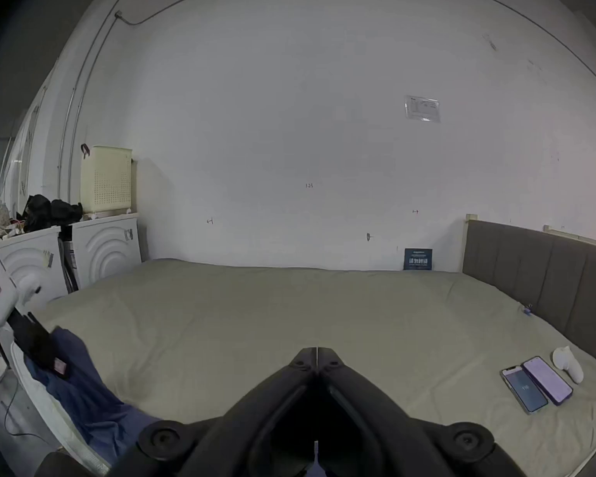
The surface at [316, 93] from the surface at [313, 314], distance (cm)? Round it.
119 cm.
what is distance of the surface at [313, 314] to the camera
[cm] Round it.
67 cm.
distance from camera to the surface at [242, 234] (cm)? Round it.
132 cm.
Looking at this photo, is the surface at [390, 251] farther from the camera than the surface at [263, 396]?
Yes.
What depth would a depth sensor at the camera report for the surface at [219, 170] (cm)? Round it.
130 cm.
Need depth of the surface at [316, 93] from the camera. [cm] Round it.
112 cm.
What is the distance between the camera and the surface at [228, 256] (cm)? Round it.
136 cm.
